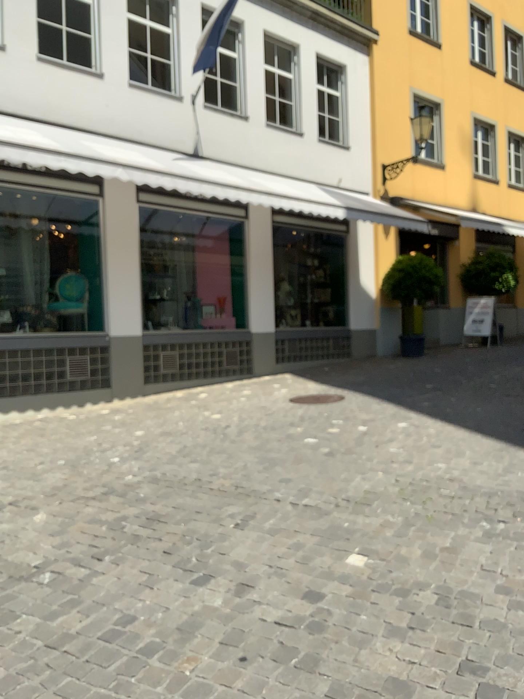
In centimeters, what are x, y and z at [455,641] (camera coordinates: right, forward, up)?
(75, 228, -114)

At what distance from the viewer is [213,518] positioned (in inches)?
140

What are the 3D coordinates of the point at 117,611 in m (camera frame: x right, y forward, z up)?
(-0.63, 2.54, -1.14)

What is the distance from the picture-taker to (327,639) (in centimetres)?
231

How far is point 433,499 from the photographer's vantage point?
3.84 meters

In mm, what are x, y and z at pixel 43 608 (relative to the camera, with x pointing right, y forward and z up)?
(-963, 2570, -1147)

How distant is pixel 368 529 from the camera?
336 cm

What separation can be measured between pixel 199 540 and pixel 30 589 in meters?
0.90

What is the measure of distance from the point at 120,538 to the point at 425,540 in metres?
1.70

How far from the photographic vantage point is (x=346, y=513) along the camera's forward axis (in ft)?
11.9

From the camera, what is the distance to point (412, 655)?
2201mm

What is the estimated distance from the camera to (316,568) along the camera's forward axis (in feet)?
9.53

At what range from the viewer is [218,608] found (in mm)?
2539

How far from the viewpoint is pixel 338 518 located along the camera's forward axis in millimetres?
3533
